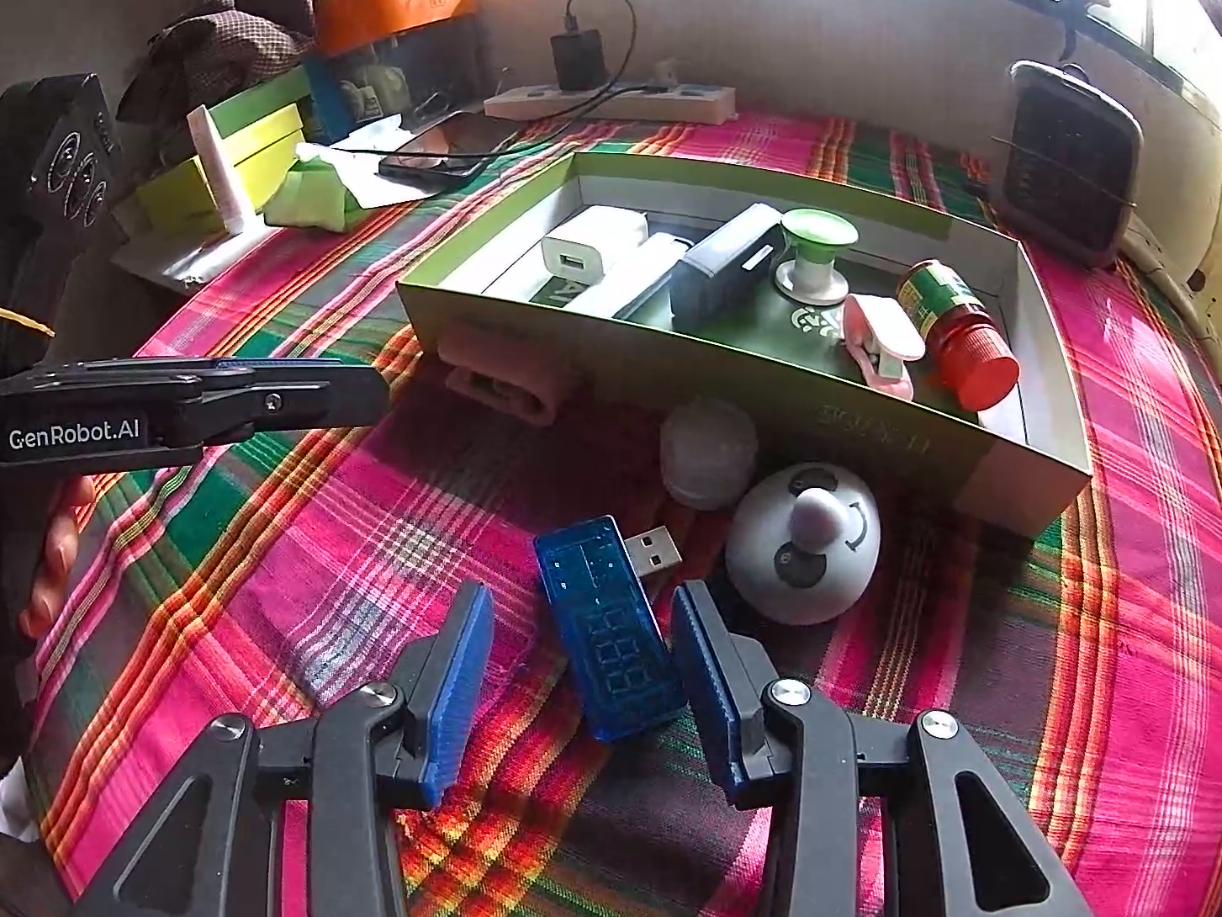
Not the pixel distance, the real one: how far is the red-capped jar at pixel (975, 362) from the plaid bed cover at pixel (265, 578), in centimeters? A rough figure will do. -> 25 cm
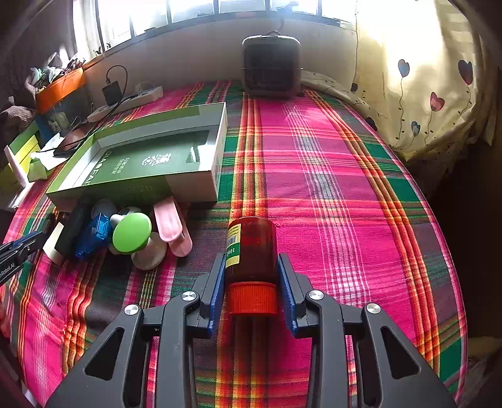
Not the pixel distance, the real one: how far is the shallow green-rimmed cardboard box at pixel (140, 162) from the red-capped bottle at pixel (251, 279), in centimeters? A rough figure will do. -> 21 cm
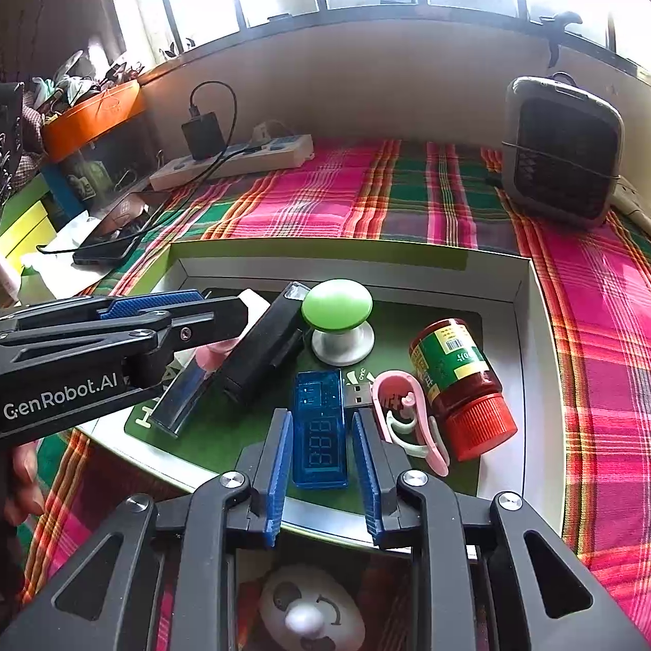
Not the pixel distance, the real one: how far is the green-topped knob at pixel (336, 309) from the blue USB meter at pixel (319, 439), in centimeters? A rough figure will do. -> 6 cm
